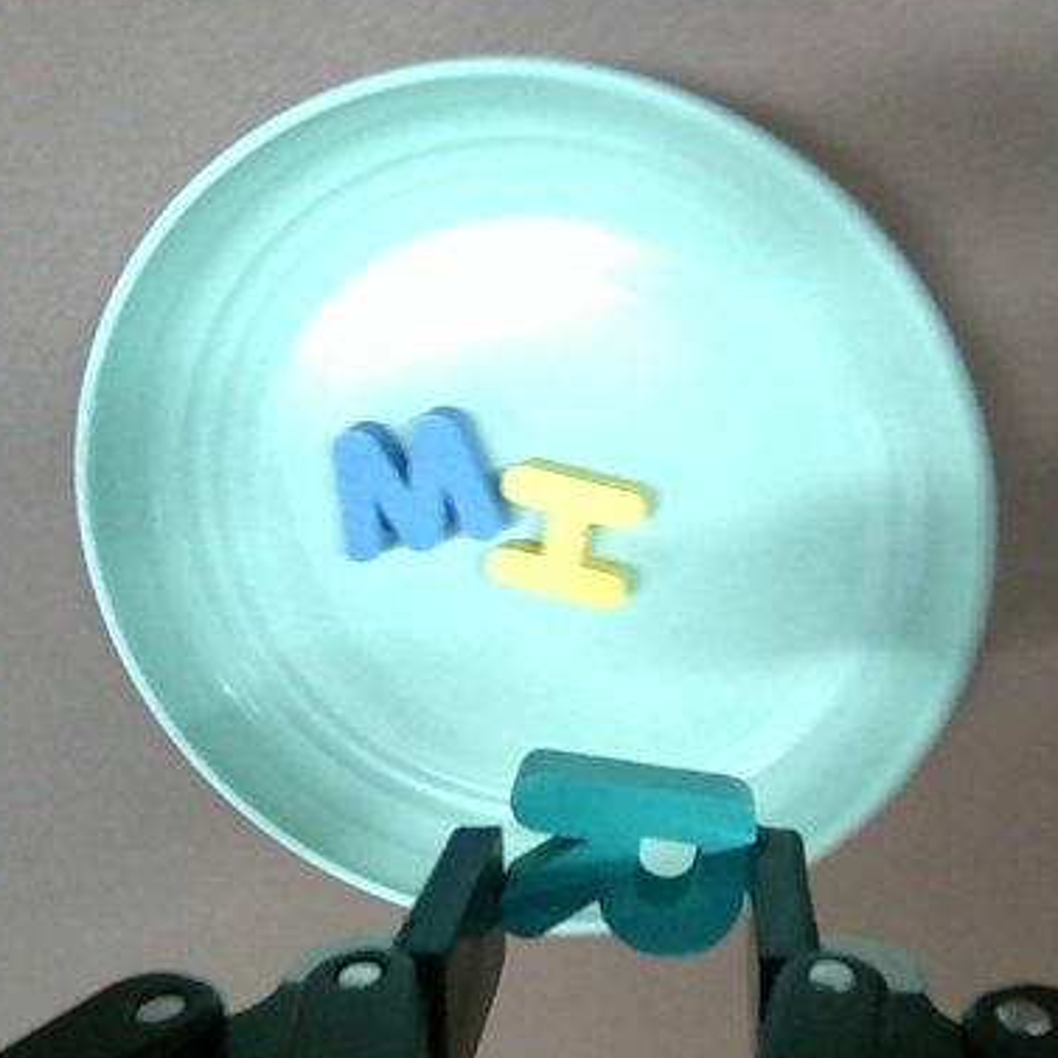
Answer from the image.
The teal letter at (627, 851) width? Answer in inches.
It measures about 1 inch.
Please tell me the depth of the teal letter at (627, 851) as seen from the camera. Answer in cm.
It's 14 centimetres away.
